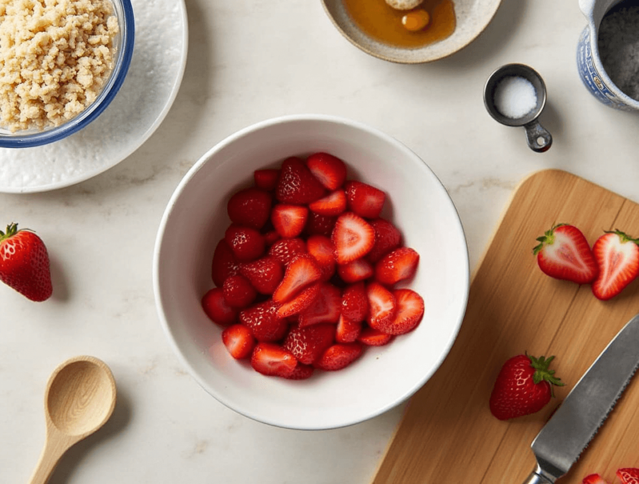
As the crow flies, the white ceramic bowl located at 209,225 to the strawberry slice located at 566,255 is 7.5 inches.
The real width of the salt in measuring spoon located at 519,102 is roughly 1.3 inches.
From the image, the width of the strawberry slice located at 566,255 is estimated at 1.1 inches.
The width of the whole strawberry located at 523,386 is 1.2 inches.
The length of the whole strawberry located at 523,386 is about 1.8 inches.
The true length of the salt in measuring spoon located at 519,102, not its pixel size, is 2.0 inches.
